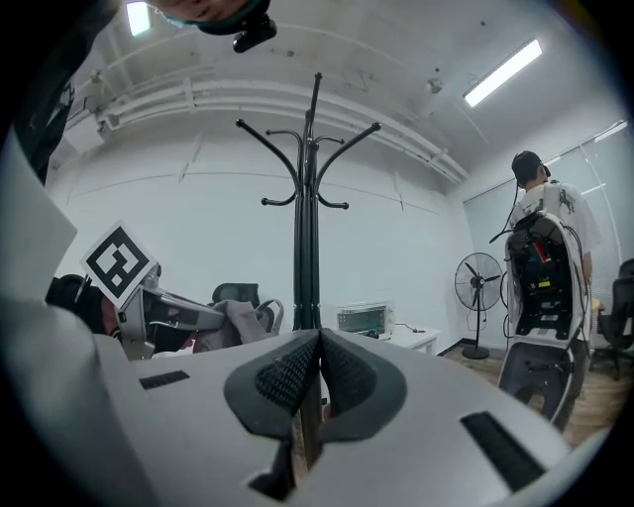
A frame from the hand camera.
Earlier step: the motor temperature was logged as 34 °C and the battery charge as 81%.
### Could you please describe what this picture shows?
A wide-angle view past a gripper's dark fingers shows a black coat rack in a white-walled room, with a person in a cap and a standing fan on the right and a black-and-white marker on the left.

### depth from camera for the spot at pixel [359, 285]
Answer in a sentence.
Its depth is about 1.46 m.

### How far back is the spot at pixel [405, 156] relative to the spot at pixel [380, 191], as seen by the camera? Tell me briefly.
0.46 m behind.

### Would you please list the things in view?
In view are a black coat rack, a standing fan, a person wearing a cap, a square black-and-white marker, office chairs, a white table and the gripper's dark fingers.

### Need to know if the spot at pixel [308, 238] is further from the camera than the spot at pixel [365, 249].
No.

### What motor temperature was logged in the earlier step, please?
The motor temperature was logged as 34 °C.

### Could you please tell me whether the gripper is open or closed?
It looks nearly closed.

### From this vantage point, how far off is the stand @ [307, 248]? Answer in a sentence.
The camera is 0.31 m from the stand @ [307, 248].

